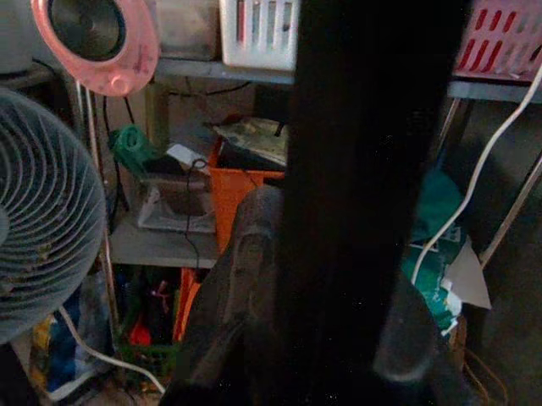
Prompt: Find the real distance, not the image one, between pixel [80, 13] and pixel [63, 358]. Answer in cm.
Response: roughly 68.1 cm

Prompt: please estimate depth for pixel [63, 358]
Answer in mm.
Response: roughly 737 mm

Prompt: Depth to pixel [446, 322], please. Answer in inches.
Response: roughly 22.3 in

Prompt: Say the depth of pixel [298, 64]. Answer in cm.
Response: roughly 4.5 cm

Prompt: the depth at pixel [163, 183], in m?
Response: roughly 0.675 m

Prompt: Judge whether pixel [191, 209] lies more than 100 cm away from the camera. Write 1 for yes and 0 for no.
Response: 0

